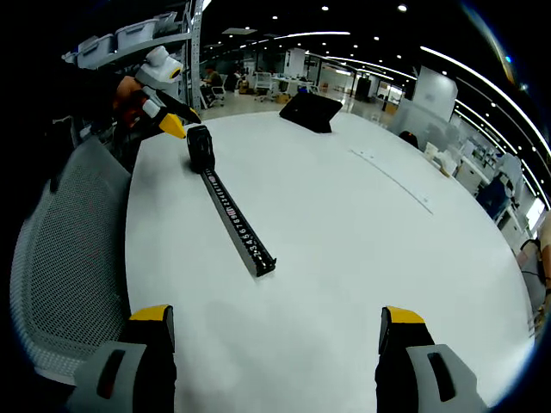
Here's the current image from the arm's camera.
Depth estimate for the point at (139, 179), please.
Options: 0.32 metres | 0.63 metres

0.32 metres

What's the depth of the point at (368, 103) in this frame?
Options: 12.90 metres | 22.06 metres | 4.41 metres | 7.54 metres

4.41 metres

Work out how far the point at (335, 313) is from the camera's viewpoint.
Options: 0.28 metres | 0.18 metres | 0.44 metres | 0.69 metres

0.18 metres

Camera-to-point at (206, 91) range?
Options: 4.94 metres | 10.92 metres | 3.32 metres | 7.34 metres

3.32 metres

